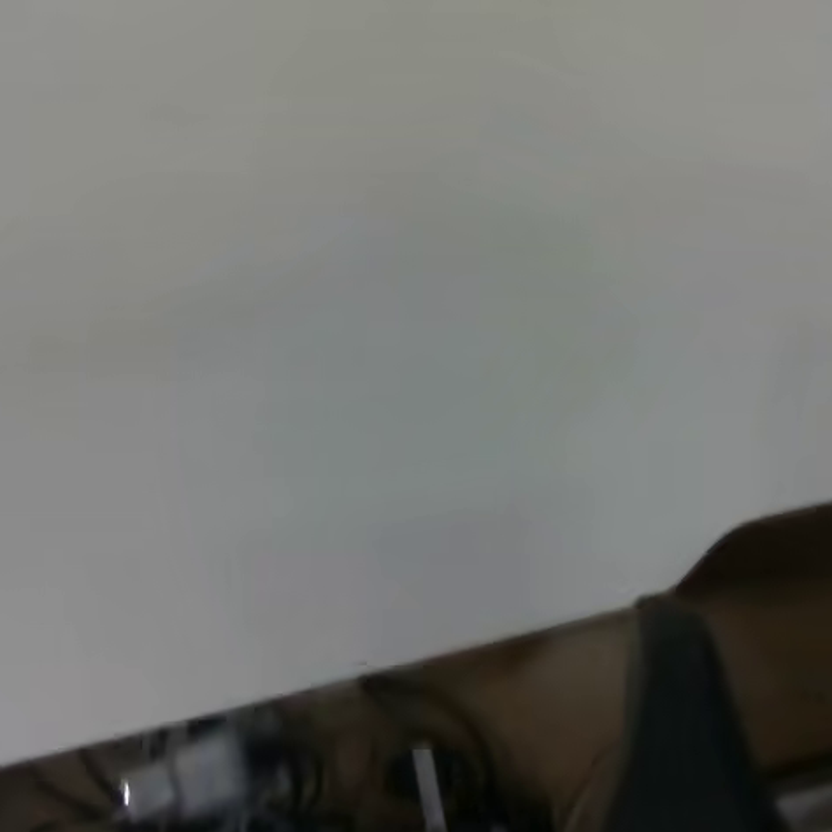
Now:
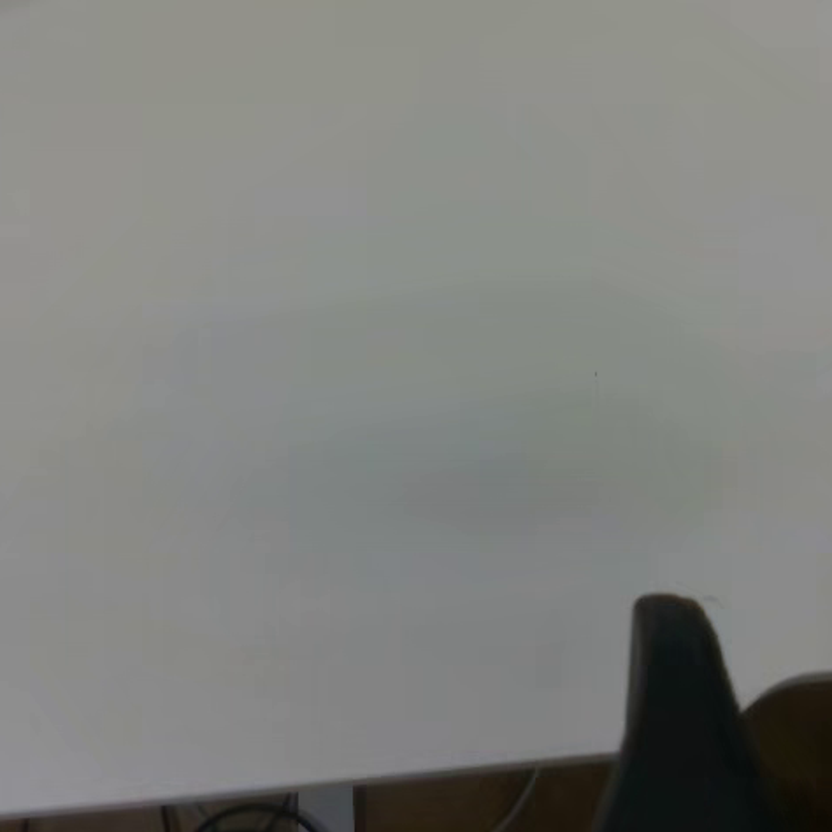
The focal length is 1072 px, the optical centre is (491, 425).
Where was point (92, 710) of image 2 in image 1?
[92, 646]
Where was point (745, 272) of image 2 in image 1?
[663, 103]
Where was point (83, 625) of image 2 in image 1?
[64, 568]
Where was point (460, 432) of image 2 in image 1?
[396, 321]
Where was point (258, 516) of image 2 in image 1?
[211, 437]
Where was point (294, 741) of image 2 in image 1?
[288, 646]
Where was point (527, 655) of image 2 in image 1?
[493, 534]
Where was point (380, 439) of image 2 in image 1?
[317, 340]
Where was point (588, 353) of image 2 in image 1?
[513, 217]
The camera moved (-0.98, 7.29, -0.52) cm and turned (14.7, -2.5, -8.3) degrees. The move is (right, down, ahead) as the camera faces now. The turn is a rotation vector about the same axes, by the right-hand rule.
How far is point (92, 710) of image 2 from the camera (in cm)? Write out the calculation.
In image 1: (92, 646)
Lens distortion: small
Corrected for the turn = (92, 646) rotated by (-14.7, 2.5, 8.3) degrees = (63, 885)
Disparity in y = 885 - 710 = 175 px
Pixels from centre = 885 - 425 = 460 px
Depth = (focal length * move down - pixels from centre * move ahead) / disparity = (1072 * 7.29 - 460 * (-0.52)) / 175 = (7814.88 - (-239.2)) / 175 = 8054.08 / 175 = 46.0 cm
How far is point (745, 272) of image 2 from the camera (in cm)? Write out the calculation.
In image 1: (663, 103)
Lens distortion: small
Corrected for the turn = (663, 103) rotated by (-14.7, 2.5, 8.3) degrees = (728, 415)
Disparity in y = 415 - 272 = 143 px
Pixels from centre = 415 - 425 = -10 px
Depth = (focal length * move down - pixels from centre * move ahead) / disparity = (1072 * 7.29 - (-10) * (-0.52)) / 143 = (7814.88 - 5.2) / 143 = 7809.68 / 143 = 54.6 cm
